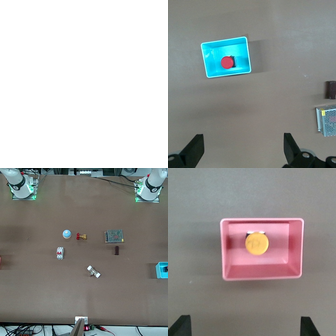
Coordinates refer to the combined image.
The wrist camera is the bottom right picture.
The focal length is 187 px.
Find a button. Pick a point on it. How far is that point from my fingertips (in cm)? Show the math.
Where the fingertips would meet: pixel (247, 321), depth ≈ 16.4 cm
Button: pixel (257, 244), depth ≈ 31.2 cm
Ahead = object depth - fingertip depth = 31.2 - 16.4 = 14.8 cm
Right of the fingertips ≈ 0.7 cm
Down from the fingertips ≈ -7.4 cm
Total distance = √(ahead² + right² + down²) = √(14.8² + 0.7² + (-7.4)²) = 16.6 cm
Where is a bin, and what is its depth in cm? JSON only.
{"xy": [261, 220], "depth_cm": 33.8}
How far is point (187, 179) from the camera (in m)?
0.357
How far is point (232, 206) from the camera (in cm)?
37.6
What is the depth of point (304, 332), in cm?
13.5
